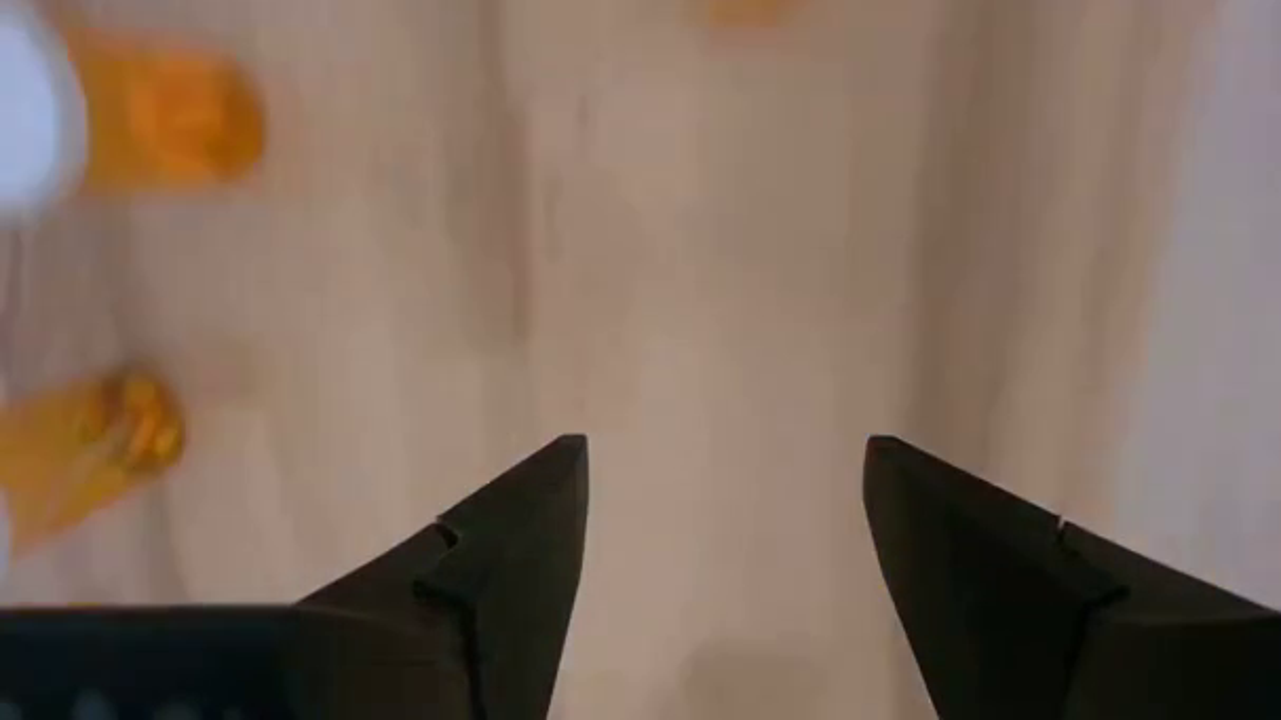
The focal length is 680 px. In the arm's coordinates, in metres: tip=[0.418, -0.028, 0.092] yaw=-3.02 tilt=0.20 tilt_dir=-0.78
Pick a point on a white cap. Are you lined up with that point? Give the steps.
White cap: pixel (45, 129)
Going straight down, the gripper lands at: (746, 348)
Error right in the picture: about -0.139 m
Error up in the picture: about 0.053 m
Picture right, in the arm's axes = (cos(yaw), sin(yaw)) = (cos(-3.02), sin(-3.02)) = (-0.993, -0.121)
Picture up, in the arm's axes = (-sin(yaw), cos(yaw)) = (0.121, -0.993)
Move = error right * picture right + error up * picture up = -0.139 * (-0.993, -0.121) + 0.053 * (0.121, -0.993) = (0.144, -0.036) m
New position = tip + move = (0.418, -0.028) + (0.144, -0.036) = (0.562, -0.064) m
Length of the move = sqrt(0.144^2 + (-0.036)^2) = 0.148 m
Lined up (within 0.02 m)? 0.148 >= 0.02, so no
